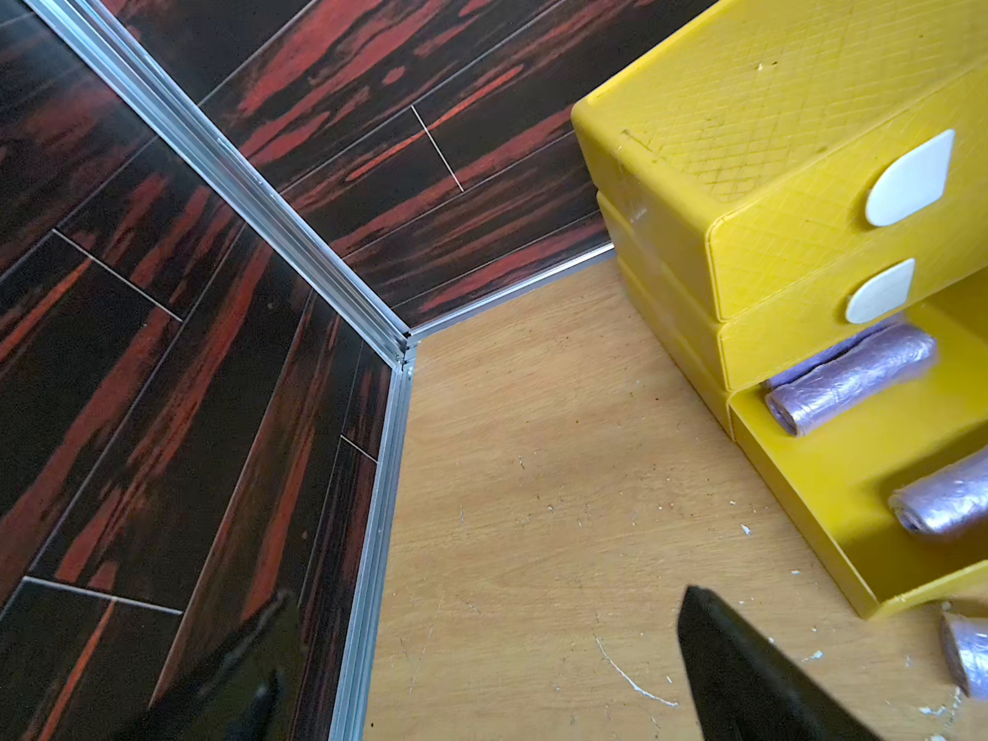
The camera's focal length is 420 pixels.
Starting from the current fingertip position, how should the arm move in the gripper frame to reach the yellow drawer at column 743, row 137? No need to be exact.

14 cm right, 9 cm up and 20 cm forward.

Lateral shift needed to align the end effector with the purple roll at column 953, row 502? No need to be exact.

Around 28 cm right.

Does the end effector need a leftward or rightward shift to align with the lavender roll at column 891, row 356?

Right, that's it.

In the approach direction, what's the distance between the fingertips and the lavender roll at column 891, row 356? No need to be exact.

20 cm.

From where this photo was taken, how far away is the purple roll at column 953, row 502? No need to be exact.

Close to 24 cm.

